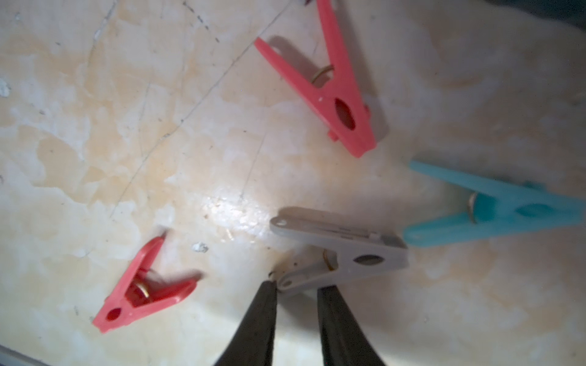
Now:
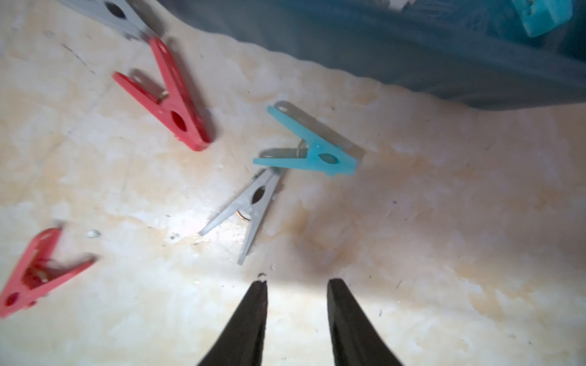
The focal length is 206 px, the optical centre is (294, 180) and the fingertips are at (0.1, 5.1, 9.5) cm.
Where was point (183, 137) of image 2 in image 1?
[345, 136]
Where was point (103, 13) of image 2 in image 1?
out of view
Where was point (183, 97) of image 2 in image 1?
[354, 78]
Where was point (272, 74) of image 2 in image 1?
[480, 45]
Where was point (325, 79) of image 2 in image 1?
[570, 53]
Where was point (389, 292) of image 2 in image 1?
out of view
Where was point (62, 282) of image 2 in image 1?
[165, 304]
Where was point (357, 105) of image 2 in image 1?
out of view
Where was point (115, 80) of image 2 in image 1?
[259, 50]
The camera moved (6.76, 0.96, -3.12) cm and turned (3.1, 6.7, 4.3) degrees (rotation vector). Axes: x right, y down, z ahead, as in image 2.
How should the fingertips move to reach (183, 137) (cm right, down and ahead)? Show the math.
Same point in image 1: (345, 136)
Lens distortion: small
Without the rotation = (345, 136) rotated by (-3.1, -6.7, -4.3) degrees = (317, 146)
Parallax in x = 317 - 183 = 134 px
Pixels from centre = 317 - 294 = 23 px
Depth = (focal length * move right - pixels from centre * move ahead) / parallax = (206 * 6.76 - 23 * (-3.12)) / 134 = (1392.56 - (-71.76)) / 134 = 1464.32 / 134 = 10.9 cm
Right of the camera ≈ -5.9 cm
Down from the camera ≈ -2.1 cm
Offset = (right, down, depth) - fingertips = (-5.9, -2.1, 10.9) - (0.1, 5.1, 9.5) = (-6.0, -7.2, 1.4) cm
If I closed now, would that point be between the fingertips? no
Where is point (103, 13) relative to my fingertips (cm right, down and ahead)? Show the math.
Same point in image 1: out of view, so can't triangulate
Depth by eye ≈ 10.3 cm
Right of the camera ≈ -9.6 cm
Down from the camera ≈ -7.8 cm
Offset = (right, down, depth) - fingertips = (-9.6, -7.8, 10.3) - (0.1, 5.1, 9.5) = (-9.7, -12.9, 0.8) cm
If I closed now, would that point be between the fingertips? no
